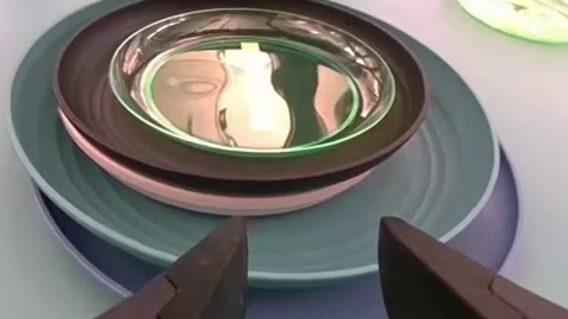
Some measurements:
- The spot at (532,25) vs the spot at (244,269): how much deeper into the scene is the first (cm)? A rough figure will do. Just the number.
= 38
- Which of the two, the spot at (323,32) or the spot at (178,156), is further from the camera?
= spot at (323,32)
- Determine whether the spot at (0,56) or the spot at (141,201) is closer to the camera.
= spot at (141,201)
